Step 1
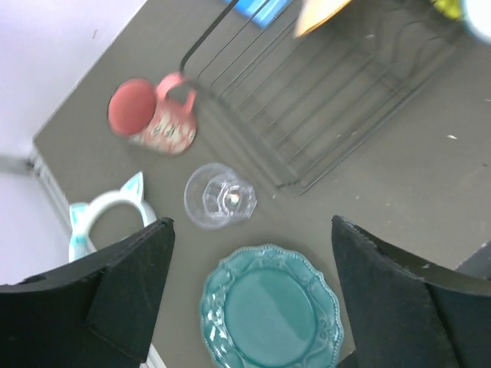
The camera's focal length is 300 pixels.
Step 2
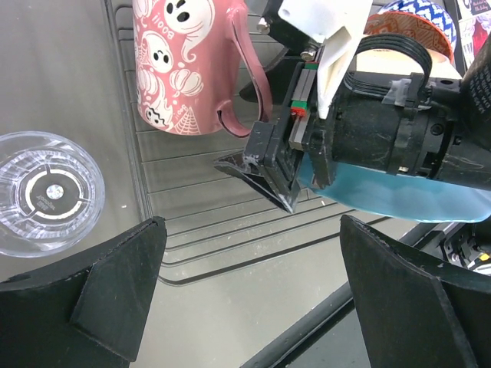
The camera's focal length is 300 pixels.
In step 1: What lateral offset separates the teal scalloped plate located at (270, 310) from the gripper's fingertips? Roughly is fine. 3 cm right
